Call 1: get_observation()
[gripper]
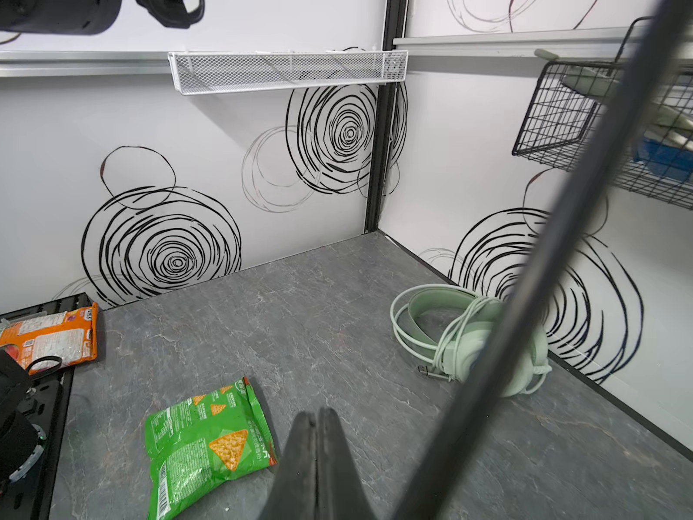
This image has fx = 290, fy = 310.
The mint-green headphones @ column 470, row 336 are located 38.4cm from the end effector's fingertips.
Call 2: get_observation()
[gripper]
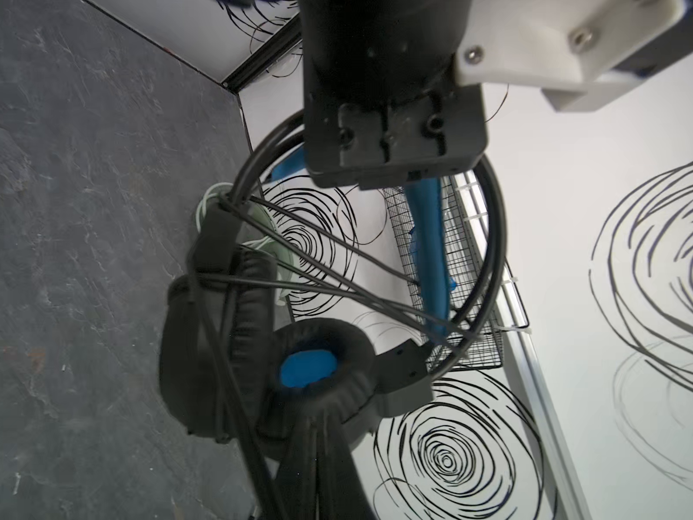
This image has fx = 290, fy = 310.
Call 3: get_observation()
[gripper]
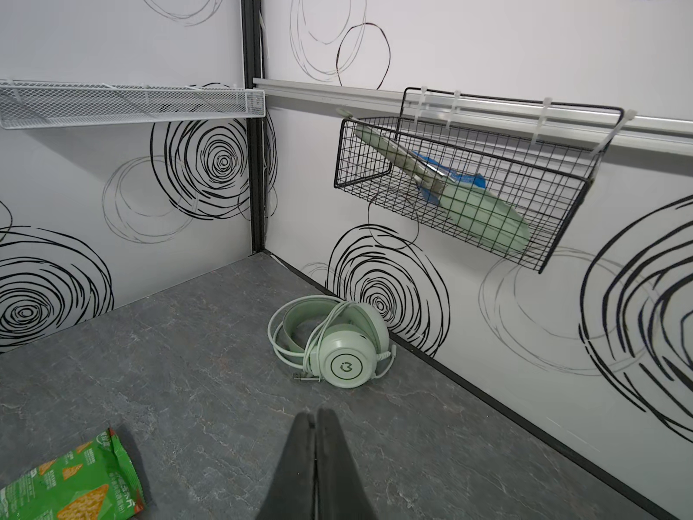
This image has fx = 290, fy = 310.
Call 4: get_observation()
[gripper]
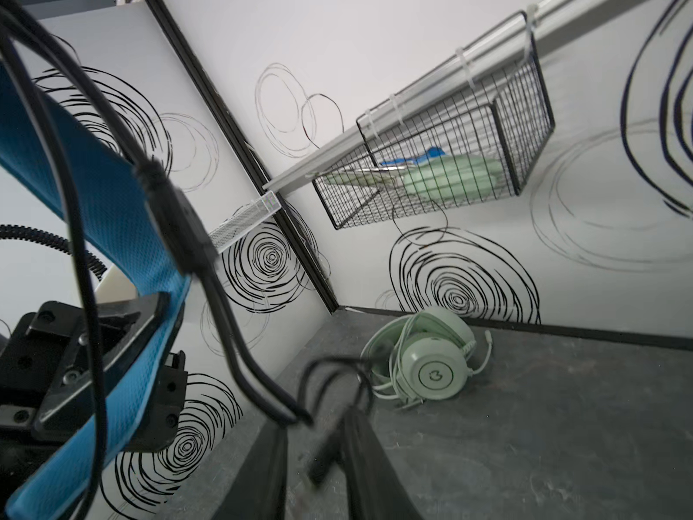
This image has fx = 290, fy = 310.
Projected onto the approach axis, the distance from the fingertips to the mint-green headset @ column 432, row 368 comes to 27.1cm.
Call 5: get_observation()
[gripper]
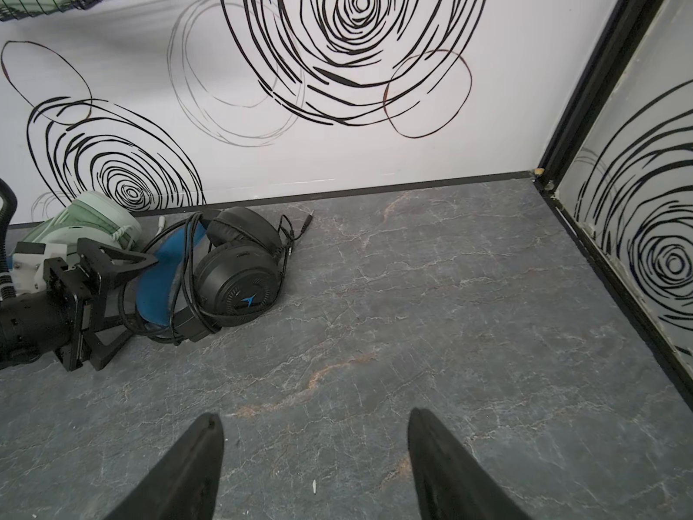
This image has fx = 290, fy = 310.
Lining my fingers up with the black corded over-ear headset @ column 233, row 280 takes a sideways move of 8.3cm to the left.
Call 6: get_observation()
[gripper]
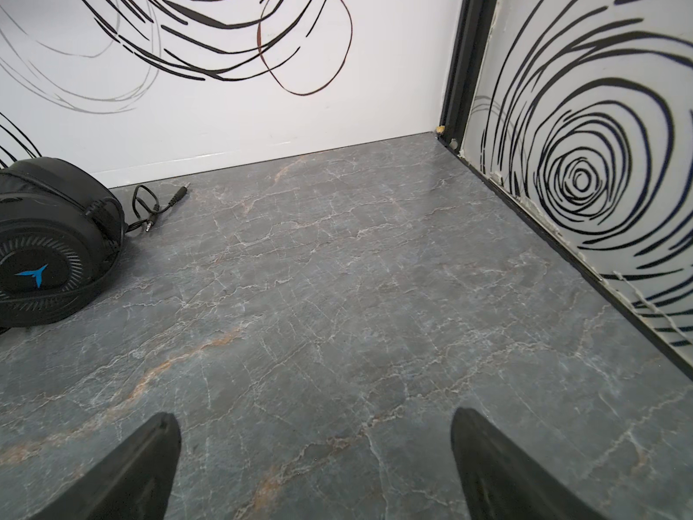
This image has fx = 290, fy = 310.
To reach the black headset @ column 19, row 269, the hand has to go left.
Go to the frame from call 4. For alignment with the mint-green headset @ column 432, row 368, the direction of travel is right.
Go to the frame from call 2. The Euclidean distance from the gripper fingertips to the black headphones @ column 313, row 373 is 10.9cm.
